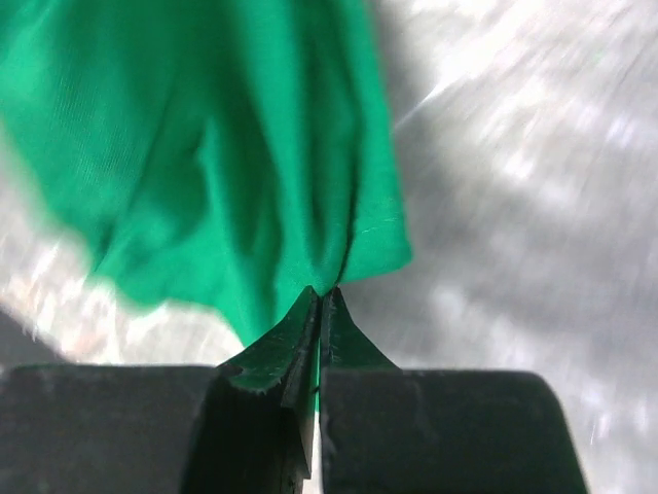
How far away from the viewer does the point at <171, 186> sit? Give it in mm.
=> 179 mm or so.
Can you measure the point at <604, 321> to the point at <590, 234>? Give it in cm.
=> Around 3.7 cm, point to point.
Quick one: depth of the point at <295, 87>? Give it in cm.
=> Somewhere near 14.3 cm.
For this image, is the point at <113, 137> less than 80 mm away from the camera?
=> no
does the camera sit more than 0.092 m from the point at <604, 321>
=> yes
